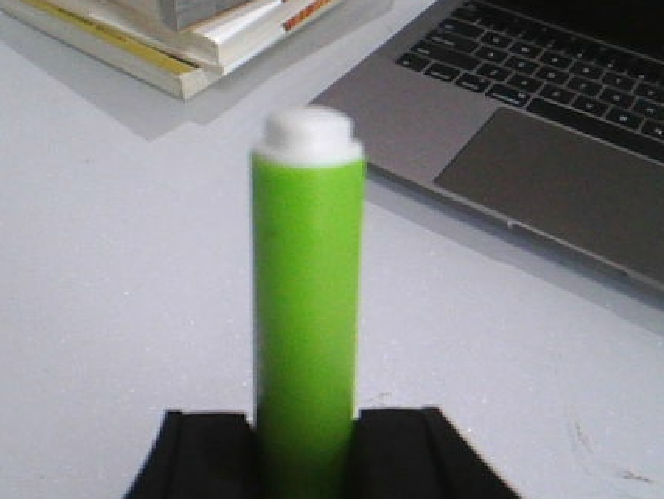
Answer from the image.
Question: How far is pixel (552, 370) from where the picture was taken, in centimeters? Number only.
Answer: 30.8

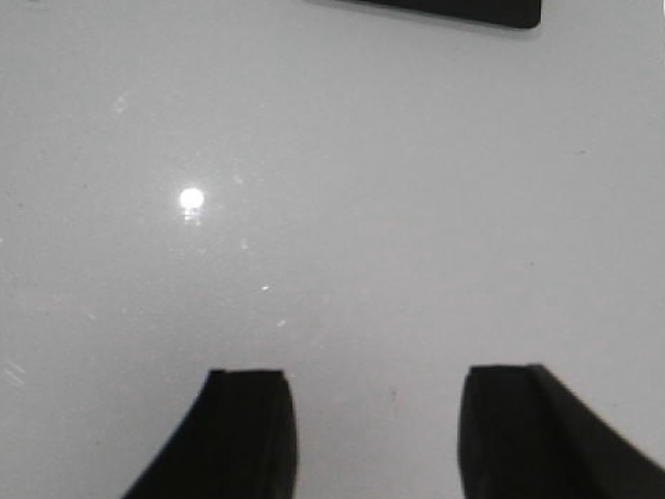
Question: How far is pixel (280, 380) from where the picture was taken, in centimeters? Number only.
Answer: 10.6

